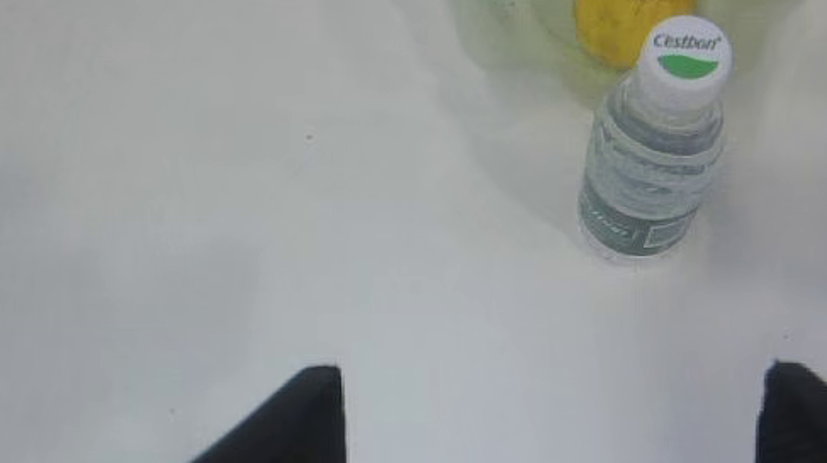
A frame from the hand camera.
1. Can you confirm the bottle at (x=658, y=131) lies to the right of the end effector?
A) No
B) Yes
B) Yes
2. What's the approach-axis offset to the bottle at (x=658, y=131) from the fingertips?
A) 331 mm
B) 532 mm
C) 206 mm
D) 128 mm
C) 206 mm
